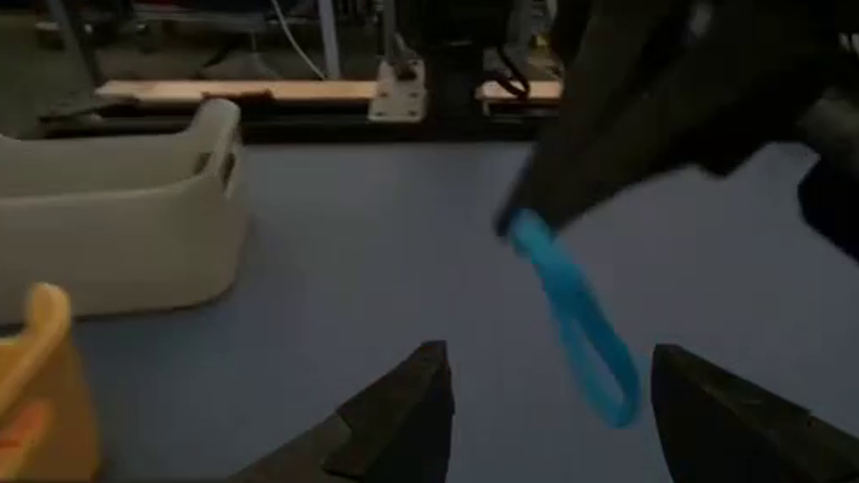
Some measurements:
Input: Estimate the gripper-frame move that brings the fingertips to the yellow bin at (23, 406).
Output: 173 mm left, 49 mm down and 62 mm forward
